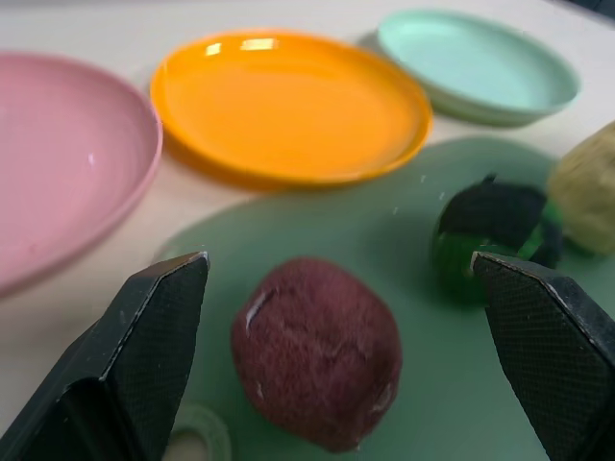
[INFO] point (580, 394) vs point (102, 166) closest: point (580, 394)
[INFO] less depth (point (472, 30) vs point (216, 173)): point (216, 173)
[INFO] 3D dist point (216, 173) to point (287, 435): 15.1 cm
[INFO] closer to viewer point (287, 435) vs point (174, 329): point (174, 329)
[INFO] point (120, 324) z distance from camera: 6.2 cm
